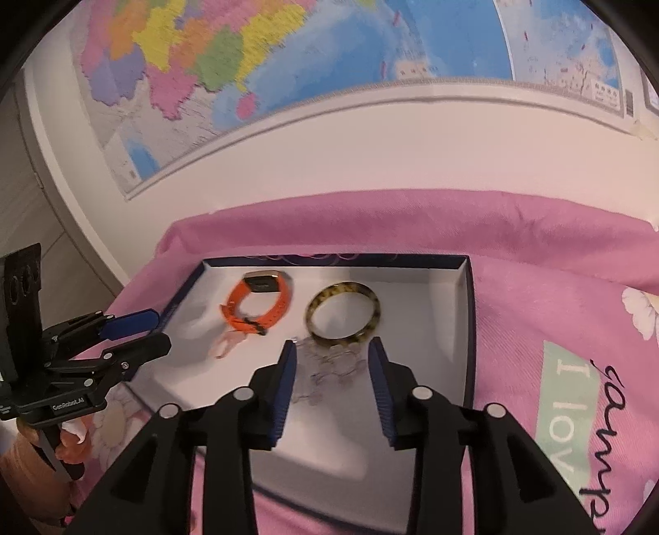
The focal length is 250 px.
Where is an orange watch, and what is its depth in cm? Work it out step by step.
Position in the image: (257, 281)
Edge pixels: (236, 330), (281, 273)
Span in the image = sqrt((281 - 236)**2 + (330 - 273)**2) = 73 px
Actual span ~ 6.8 cm
Depth = focal length * actual span / span in the image = 250 * 6.8 / 73 = 23.3 cm
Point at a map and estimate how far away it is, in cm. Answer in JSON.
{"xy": [211, 84], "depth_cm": 21.2}
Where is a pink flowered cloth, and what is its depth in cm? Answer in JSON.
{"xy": [543, 257], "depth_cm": 19.1}
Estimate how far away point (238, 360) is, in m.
0.205
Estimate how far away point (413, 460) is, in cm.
11.6
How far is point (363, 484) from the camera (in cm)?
11.4
